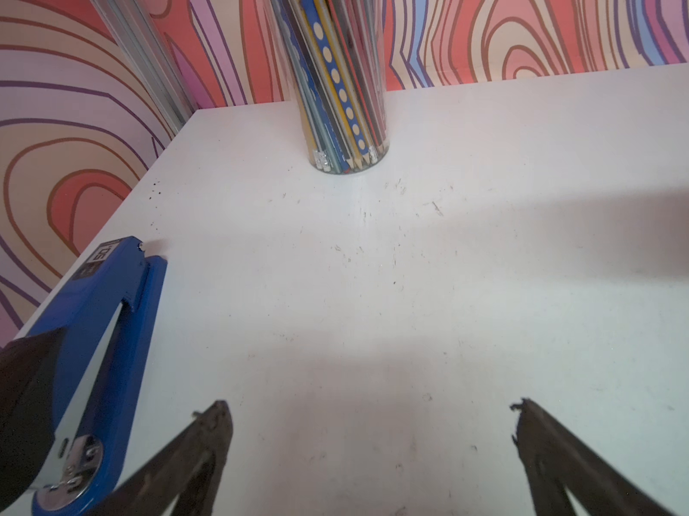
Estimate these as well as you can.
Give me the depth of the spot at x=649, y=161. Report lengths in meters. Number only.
0.220
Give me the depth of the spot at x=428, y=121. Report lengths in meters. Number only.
0.311
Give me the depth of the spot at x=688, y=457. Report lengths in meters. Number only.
0.116
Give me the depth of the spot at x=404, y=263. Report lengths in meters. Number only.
0.206
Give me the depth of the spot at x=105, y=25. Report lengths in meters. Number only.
0.343
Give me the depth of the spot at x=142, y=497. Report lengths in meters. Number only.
0.068
